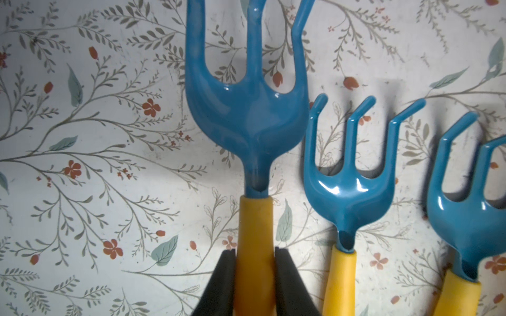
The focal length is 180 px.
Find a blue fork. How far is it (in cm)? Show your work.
Position in the image: (352, 200)
Opposite edges: (304, 184), (386, 211)
Size in pixels = √((386 - 304)² + (211 - 184)²) = 86 px
Physical size ≈ 6.4 cm
Distance from the camera = focal length × physical size / size in pixels = 180 × 6.4 / 86 = 13.4 cm
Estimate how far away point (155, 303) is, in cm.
16.6
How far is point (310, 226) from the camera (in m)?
0.15
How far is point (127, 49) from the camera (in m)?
0.15
